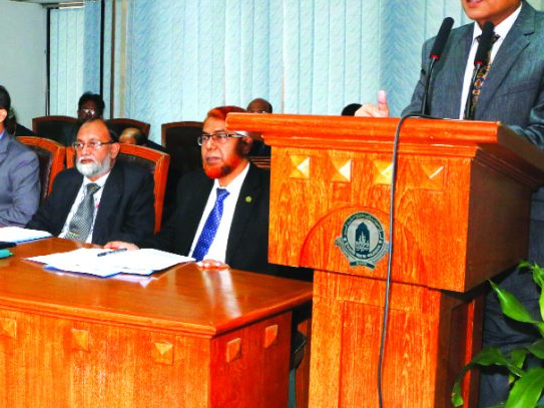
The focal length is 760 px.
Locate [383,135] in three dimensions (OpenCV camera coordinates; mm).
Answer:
(171, -106, 1188)

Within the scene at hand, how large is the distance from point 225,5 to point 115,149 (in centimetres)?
426

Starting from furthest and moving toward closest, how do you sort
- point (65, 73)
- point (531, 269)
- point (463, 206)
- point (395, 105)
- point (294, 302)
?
point (65, 73) > point (395, 105) > point (294, 302) > point (531, 269) > point (463, 206)

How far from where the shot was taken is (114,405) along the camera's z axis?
170cm

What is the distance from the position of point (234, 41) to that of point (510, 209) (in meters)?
6.02

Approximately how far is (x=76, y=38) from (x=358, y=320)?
325 inches

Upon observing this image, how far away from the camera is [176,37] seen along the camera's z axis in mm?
7547

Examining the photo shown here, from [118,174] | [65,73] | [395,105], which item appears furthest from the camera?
[65,73]

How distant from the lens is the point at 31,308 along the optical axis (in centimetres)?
178

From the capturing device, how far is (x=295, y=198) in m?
1.30

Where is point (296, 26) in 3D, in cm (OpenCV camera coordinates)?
(22, -160, 683)

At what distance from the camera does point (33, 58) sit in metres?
9.06

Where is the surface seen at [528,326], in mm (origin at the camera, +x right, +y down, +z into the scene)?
(532, 254, 1639)

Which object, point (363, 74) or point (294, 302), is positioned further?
point (363, 74)

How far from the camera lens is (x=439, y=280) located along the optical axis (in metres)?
1.19

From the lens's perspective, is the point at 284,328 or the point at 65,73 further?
the point at 65,73

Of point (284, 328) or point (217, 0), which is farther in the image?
point (217, 0)

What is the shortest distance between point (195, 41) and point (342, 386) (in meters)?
6.47

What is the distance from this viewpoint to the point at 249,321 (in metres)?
1.71

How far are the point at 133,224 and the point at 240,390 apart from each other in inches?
61.5

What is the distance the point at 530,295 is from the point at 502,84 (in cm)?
44

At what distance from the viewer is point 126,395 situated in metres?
1.69

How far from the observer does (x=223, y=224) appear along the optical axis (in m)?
2.82
